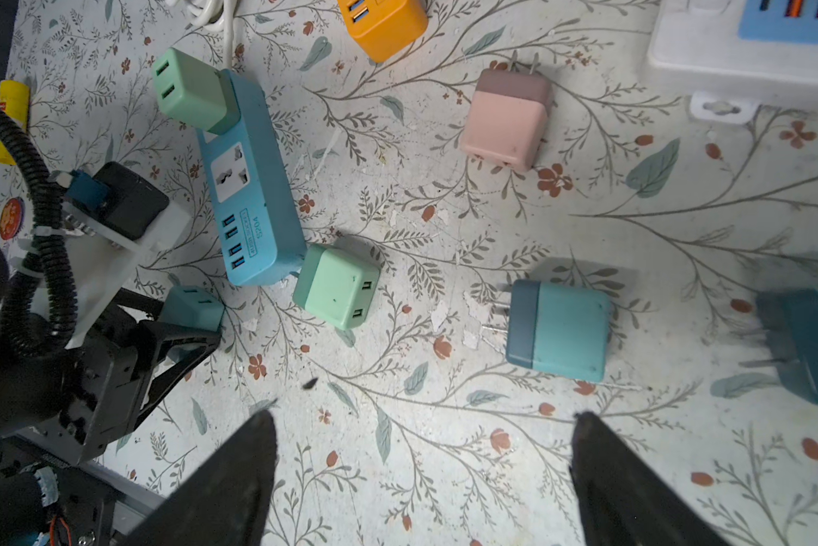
Input: If the end effector travels 10 inches straight along where it's pointed, does it stop short of the blue power strip located at x=260, y=229? Yes or no?
Output: no
Input: If I wanted my jaws lined up with the orange power strip located at x=383, y=13, how far would I slide sideways (inches)?
Output: left by 0.9
Input: how far is the orange power strip located at x=383, y=13 in front of gripper along the direction its pointing
Give it in inches. Number only.
Output: 8.1
Input: Is the target, the teal plug located at x=558, y=317, left or right of where the fingers are?
Output: right
Input: left or right of the gripper, the green plug located at x=191, y=86?
Output: left
